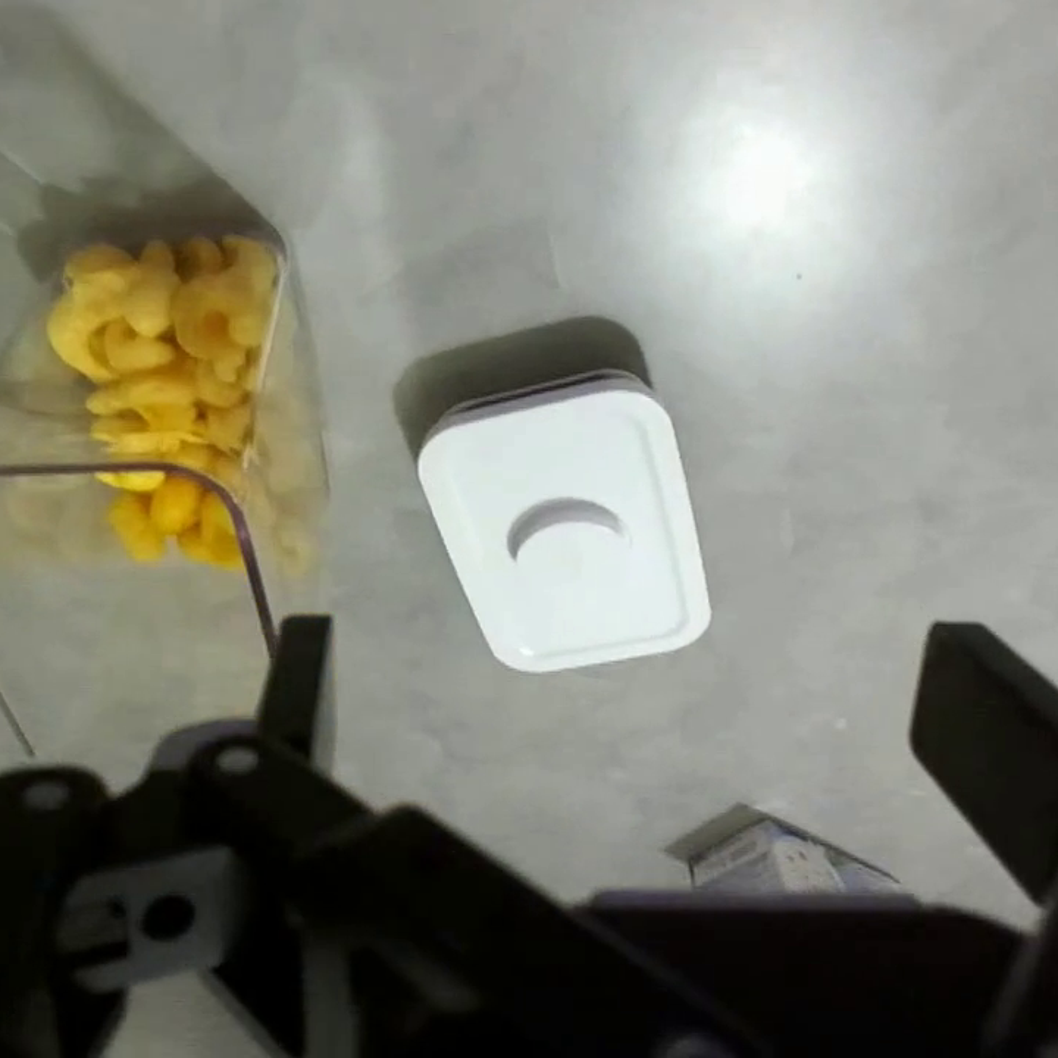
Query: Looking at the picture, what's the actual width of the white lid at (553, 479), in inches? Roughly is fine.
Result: About 4 in.
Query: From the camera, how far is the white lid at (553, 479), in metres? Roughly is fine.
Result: About 0.45 m.
